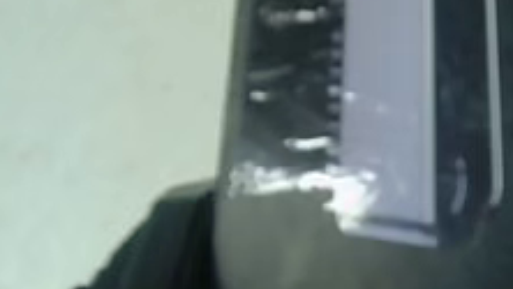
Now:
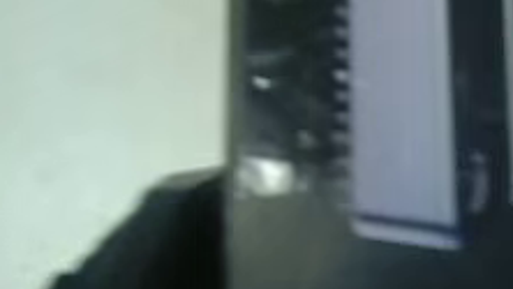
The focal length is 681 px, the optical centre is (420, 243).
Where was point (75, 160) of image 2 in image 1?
[171, 21]
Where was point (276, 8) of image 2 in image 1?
moved
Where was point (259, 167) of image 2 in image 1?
moved
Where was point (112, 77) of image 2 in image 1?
out of view
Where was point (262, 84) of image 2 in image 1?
moved
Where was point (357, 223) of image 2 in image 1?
moved
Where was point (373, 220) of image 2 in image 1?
moved
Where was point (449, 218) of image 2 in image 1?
moved
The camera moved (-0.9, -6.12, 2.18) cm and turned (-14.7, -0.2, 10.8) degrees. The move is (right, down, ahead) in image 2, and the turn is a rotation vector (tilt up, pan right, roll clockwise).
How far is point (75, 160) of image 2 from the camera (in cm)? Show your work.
Match in image 1: (171, 21)
Lens distortion: small
Corrected for the turn = (171, 21) rotated by (14.7, 0.2, -10.8) degrees = (85, -133)
Disparity in y = -133 − 160 = -293 px
Pixels from centre = -133 − 243 = -376 px
Depth = (focal length × move down − pixels from centre × move ahead) / disparity = (681 × (-6.12) − (-376) × 2.18) / (-293) = (-4167.72 − (-819.68)) / (-293) = -3348.04 / (-293) = 11.4 cm
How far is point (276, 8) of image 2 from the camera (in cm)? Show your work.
Match in image 1: it moved, so can't triangulate
Depth by eye ≈ 9.6 cm
